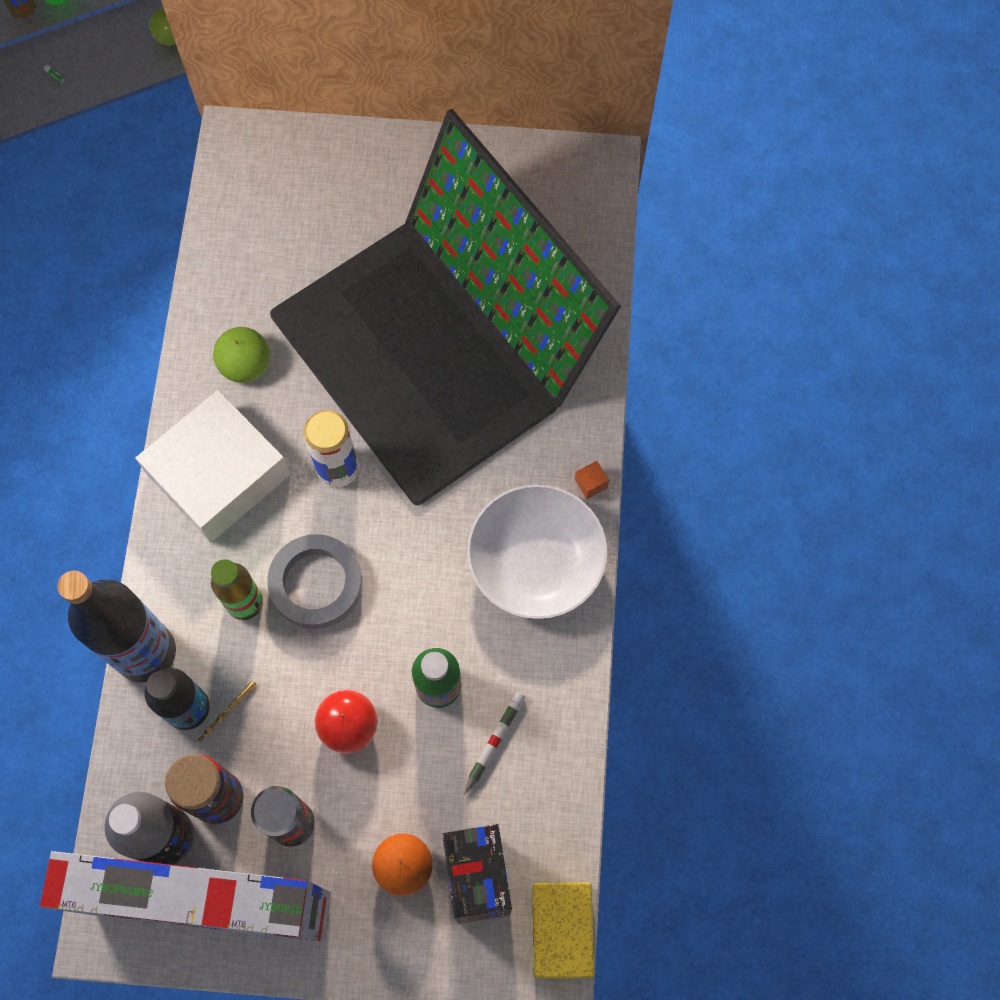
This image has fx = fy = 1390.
Question: What distance is the bottle @ (176, 698) from the camera at? No need to be exact.
Answer: 1.5 m

Question: Determine the additional camera distance of the spot at pixel (624, 555) over the bowl @ (537, 551). No need to be exact.
Answer: 0.9 m

Question: Of the two, the spot at pixel (430, 413) and the spot at pixel (322, 912), which one is farther back?
Answer: the spot at pixel (430, 413)

Question: From the camera's point of view, is the spot at pixel (555, 398) or the spot at pixel (34, 283) farther away?
Answer: the spot at pixel (34, 283)

Question: How far off is the bottle @ (176, 698) from the bowl @ (537, 551)? No need to be exact.
Answer: 0.5 m

Question: Depth of the spot at pixel (230, 589) from the viewer? No need to be exact.
Answer: 1.6 m

Question: How far is the spot at pixel (473, 237) from me, looking through this camera? No need to be exact.
Answer: 1.8 m

Question: Compute the norm of the vector from the spot at pixel (230, 589) to the spot at pixel (473, 237). No need to be exact.
Answer: 0.5 m

